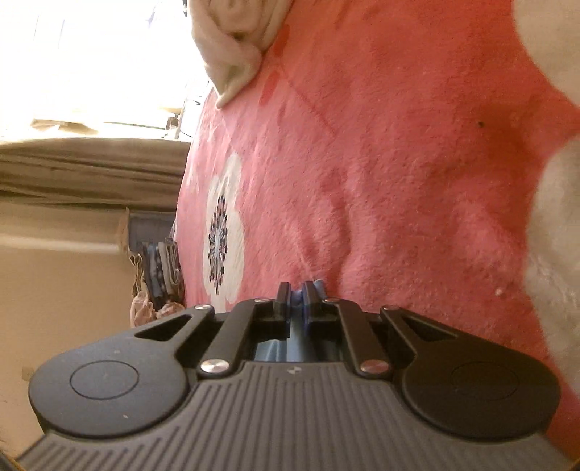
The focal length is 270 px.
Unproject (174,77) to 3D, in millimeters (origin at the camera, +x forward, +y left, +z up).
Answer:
(2251, 1195, 1538)

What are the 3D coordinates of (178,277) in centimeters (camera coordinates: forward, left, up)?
(69.2, 31.6, -13.6)

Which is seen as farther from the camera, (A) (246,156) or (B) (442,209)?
(A) (246,156)

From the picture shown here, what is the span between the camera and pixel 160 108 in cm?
197.0

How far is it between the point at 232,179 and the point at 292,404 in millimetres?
306

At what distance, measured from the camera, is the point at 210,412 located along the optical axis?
1.60 inches

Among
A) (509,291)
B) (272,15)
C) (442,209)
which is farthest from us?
(272,15)

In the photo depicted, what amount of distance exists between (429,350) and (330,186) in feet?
0.351

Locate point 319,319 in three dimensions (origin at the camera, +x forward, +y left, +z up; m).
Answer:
(0.089, -0.009, -0.031)

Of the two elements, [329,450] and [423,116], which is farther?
[423,116]

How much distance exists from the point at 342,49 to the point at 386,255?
13.4 cm

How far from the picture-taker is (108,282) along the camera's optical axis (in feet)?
4.901

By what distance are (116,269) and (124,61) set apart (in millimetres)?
2248

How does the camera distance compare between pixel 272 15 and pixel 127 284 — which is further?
pixel 127 284

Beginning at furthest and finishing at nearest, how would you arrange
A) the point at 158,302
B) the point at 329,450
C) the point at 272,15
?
the point at 158,302 > the point at 272,15 > the point at 329,450

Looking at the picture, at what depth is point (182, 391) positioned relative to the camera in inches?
1.72

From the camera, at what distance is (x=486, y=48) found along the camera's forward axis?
2.55 inches

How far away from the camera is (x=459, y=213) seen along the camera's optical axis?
8.1 centimetres

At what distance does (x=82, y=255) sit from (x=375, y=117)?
6.836 ft

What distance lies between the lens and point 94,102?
2073mm

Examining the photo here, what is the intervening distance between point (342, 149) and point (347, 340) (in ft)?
0.343

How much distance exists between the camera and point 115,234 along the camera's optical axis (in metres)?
1.608

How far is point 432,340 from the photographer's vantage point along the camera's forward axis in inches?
2.73
